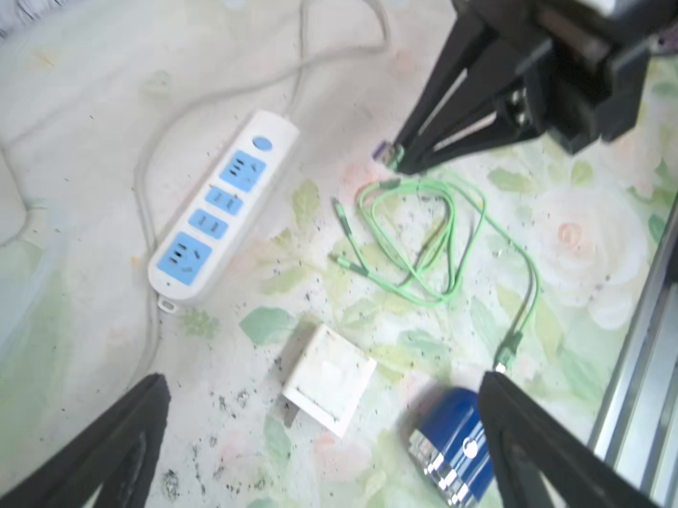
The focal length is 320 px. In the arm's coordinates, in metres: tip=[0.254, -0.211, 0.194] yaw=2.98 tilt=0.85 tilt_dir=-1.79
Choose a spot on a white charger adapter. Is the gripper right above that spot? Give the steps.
White charger adapter: pixel (330, 381)
Spot straight below the gripper: (313, 367)
Offset right in the picture: about 0.013 m
Offset up in the picture: about -0.009 m
Picture right, in the arm's axes = (cos(yaw), sin(yaw)) = (cos(2.98), sin(2.98)) = (-0.987, 0.161)
Picture up, in the arm's axes = (-sin(yaw), cos(yaw)) = (-0.161, -0.987)
Move = offset right * picture right + offset up * picture up = 0.013 * (-0.987, 0.161) + (-0.009) * (-0.161, -0.987) = (-0.011, 0.011) m
Target = tip + move = (0.254, -0.211) + (-0.011, 0.011) = (0.243, -0.200) m
Length of the move = sqrt((-0.011)^2 + 0.011^2) = 0.016 m
Lined up (within 0.02 m)? 0.016 < 0.02, so yes
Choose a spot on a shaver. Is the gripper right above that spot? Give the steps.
Shaver: pixel (449, 441)
Spot straight below the gripper: (313, 367)
Offset right in the picture: about 0.097 m
Offset up in the picture: about -0.045 m
Picture right, in the arm's axes = (cos(yaw), sin(yaw)) = (cos(2.98), sin(2.98)) = (-0.987, 0.161)
Picture up, in the arm's axes = (-sin(yaw), cos(yaw)) = (-0.161, -0.987)
Move = offset right * picture right + offset up * picture up = 0.097 * (-0.987, 0.161) + (-0.045) * (-0.161, -0.987) = (-0.088, 0.060) m
Target = tip + move = (0.254, -0.211) + (-0.088, 0.060) = (0.166, -0.151) m
Length of the move = sqrt((-0.088)^2 + 0.060^2) = 0.107 m
Lined up (within 0.02 m)? 0.107 >= 0.02, so no
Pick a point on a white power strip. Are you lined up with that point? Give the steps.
White power strip: pixel (226, 205)
Spot straight below the gripper: (313, 367)
Offset right in the picture: about -0.080 m
Offset up in the picture: about 0.126 m
Picture right, in the arm's axes = (cos(yaw), sin(yaw)) = (cos(2.98), sin(2.98)) = (-0.987, 0.161)
Picture up, in the arm's axes = (-sin(yaw), cos(yaw)) = (-0.161, -0.987)
Move = offset right * picture right + offset up * picture up = -0.080 * (-0.987, 0.161) + 0.126 * (-0.161, -0.987) = (0.059, -0.137) m
Target = tip + move = (0.254, -0.211) + (0.059, -0.137) = (0.313, -0.348) m
Length of the move = sqrt(0.059^2 + (-0.137)^2) = 0.149 m
Lined up (within 0.02 m)? 0.149 >= 0.02, so no
